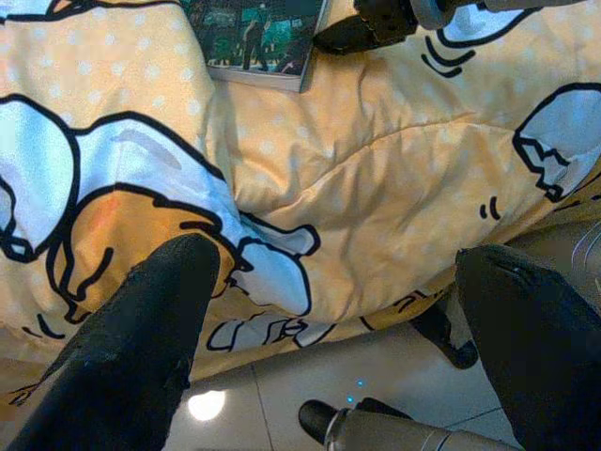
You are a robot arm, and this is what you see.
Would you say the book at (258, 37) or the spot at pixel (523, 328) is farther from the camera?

book at (258, 37)

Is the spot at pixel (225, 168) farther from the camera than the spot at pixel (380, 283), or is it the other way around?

spot at pixel (380, 283)

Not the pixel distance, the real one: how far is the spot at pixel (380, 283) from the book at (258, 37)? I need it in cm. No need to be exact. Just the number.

25

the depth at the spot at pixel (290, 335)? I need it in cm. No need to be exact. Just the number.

55

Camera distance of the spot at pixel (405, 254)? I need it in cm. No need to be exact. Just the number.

37

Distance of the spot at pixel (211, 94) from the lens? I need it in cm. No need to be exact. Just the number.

28

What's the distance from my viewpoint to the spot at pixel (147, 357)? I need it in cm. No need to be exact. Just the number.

6

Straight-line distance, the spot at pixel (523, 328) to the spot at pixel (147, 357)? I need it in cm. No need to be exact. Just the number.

7

